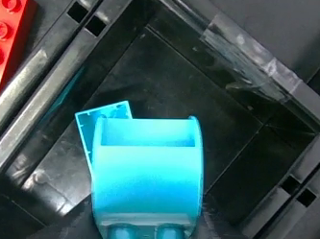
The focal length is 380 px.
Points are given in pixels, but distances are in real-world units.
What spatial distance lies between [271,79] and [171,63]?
0.092m

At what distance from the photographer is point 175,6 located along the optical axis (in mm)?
162

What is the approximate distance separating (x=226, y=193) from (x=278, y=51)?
94 millimetres

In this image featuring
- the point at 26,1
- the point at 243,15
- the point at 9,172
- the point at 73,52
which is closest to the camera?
the point at 73,52

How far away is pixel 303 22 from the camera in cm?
24.0

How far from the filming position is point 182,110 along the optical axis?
0.243 metres

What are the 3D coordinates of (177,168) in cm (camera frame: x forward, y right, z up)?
(12.3, 0.6, -1.6)

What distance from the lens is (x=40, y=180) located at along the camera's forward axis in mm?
243

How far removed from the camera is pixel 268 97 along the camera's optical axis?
6.64 inches

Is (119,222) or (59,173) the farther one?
(59,173)

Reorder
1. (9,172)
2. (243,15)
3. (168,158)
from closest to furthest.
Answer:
(168,158)
(9,172)
(243,15)

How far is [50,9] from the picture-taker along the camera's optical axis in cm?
23.7

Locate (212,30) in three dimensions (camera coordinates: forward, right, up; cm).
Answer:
(15.9, 2.1, 3.6)

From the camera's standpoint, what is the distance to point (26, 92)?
0.164 metres

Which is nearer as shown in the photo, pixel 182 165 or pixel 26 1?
pixel 182 165

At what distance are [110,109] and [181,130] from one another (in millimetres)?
96

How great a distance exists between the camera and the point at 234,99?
0.241 metres

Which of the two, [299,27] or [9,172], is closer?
[9,172]

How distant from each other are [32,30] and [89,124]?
7.0 cm

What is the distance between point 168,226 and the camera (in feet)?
0.427

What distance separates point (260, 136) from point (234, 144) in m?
0.017

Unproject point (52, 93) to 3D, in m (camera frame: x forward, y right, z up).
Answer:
(0.163, -0.046, 0.011)

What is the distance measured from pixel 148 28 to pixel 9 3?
0.081 metres
